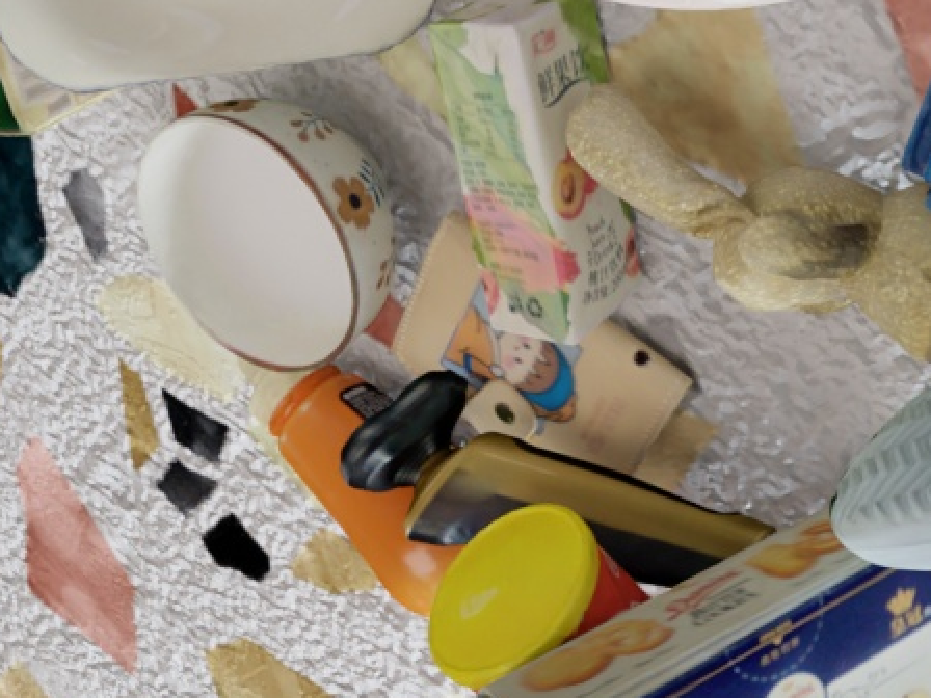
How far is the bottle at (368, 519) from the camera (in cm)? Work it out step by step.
Edge pixels: (248, 364), (432, 598)
Real size ≈ 12.6 cm
Apparent size = sqrt((432 - 248)^2 + (598 - 364)^2) = 298 px
Focal length ≈ 1910 px
Depth = focal length * real size / apparent size = 1910 * 12.6 / 298 = 80.8 cm
